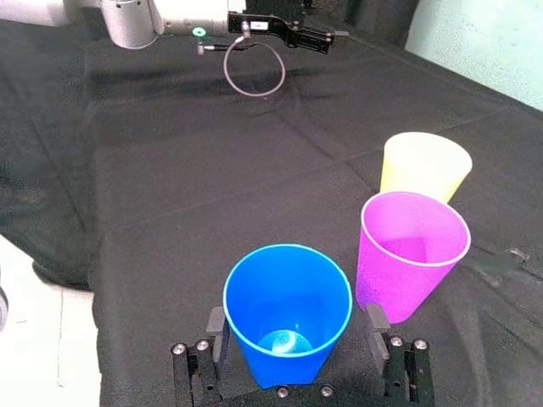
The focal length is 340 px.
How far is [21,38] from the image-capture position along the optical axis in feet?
2.344

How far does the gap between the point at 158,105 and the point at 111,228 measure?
0.247 m

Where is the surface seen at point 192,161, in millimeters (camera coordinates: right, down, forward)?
(-95, -55, 386)

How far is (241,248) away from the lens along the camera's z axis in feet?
0.963

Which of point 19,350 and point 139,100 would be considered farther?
point 19,350

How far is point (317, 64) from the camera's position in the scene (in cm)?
61.0

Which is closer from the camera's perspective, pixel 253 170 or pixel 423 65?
pixel 253 170

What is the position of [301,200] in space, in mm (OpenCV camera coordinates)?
(27, -8, 339)

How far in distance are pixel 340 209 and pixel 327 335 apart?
0.514ft

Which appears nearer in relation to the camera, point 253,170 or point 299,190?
point 299,190

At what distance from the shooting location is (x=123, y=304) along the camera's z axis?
9.96 inches

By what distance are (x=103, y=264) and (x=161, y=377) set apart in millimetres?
115

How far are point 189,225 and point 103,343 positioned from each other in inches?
4.69

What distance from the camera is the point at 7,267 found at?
44.74 inches

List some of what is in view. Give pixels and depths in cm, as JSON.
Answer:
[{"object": "purple cup", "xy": [413, 253], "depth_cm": 24.8}, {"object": "blue cup", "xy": [288, 309], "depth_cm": 22.1}]

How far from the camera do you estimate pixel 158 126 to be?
444 mm

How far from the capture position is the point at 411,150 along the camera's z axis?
0.277m

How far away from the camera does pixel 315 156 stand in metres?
0.397
